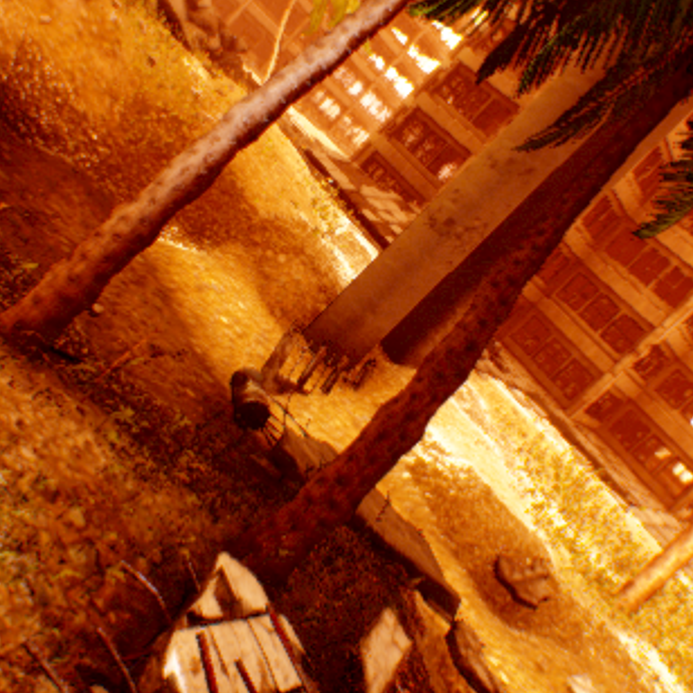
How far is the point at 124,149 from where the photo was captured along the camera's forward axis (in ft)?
53.7

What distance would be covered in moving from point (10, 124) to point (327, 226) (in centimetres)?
1318

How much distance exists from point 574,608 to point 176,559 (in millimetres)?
11826

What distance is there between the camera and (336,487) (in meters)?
6.57

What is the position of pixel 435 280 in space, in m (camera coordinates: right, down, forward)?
(2.23, -1.78, 18.22)

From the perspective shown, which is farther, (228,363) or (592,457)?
(592,457)

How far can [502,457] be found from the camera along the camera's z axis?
2038cm

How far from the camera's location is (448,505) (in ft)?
51.2

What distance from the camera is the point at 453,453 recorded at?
17482 mm

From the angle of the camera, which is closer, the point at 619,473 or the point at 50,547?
the point at 50,547

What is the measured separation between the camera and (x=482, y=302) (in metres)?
7.29

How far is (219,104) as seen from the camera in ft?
67.5

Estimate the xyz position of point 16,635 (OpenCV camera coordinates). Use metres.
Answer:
(-1.77, 1.51, 4.04)

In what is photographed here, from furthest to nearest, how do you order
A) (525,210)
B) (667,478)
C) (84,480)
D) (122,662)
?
(667,478) → (525,210) → (84,480) → (122,662)

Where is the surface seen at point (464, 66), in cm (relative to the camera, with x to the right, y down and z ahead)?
(588, -1409, 3456)

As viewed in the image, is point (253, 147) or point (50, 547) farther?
point (253, 147)

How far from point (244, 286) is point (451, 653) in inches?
403

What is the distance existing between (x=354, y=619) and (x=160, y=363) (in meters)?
4.84

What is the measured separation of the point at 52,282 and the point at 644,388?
35.2 m

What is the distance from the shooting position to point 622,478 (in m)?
31.1

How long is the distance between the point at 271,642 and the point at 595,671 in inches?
450

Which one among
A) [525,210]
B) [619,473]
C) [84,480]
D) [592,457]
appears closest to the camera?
[84,480]

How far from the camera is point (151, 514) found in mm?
5898
